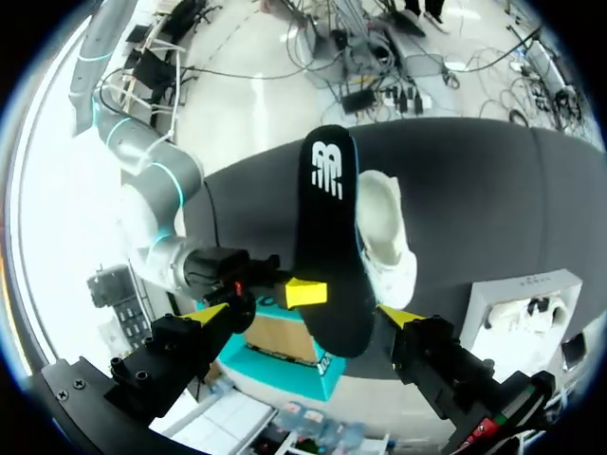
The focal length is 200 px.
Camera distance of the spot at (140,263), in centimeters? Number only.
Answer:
25.6
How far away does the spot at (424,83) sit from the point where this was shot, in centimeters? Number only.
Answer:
73.1
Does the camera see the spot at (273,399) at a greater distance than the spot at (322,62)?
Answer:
Yes
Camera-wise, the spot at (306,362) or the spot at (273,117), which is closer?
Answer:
spot at (306,362)
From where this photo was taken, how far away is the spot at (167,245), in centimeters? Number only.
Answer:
24.9
